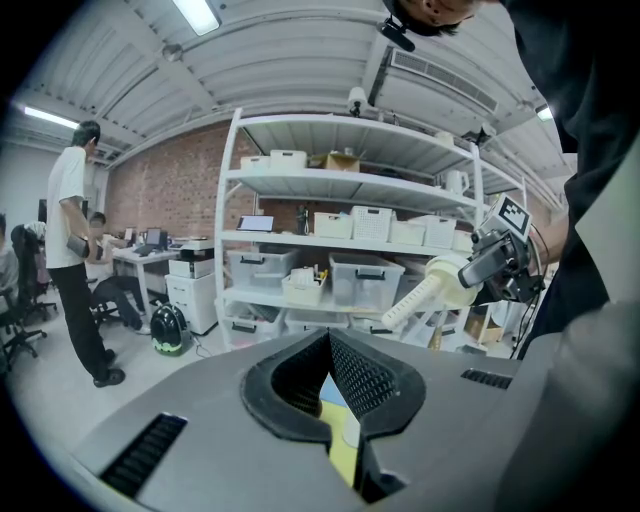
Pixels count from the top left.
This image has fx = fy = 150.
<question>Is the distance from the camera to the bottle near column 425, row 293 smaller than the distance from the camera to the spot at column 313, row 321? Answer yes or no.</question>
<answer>Yes</answer>
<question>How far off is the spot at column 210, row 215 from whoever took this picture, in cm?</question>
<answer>Roughly 151.3 centimetres</answer>
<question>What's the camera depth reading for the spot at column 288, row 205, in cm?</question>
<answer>Roughly 151.3 centimetres</answer>
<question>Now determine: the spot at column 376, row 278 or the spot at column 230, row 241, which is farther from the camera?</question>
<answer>The spot at column 230, row 241</answer>
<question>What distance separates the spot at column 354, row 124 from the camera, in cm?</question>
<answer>Roughly 82.9 centimetres</answer>
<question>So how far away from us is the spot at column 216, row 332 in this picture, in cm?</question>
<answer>Roughly 126.3 centimetres</answer>
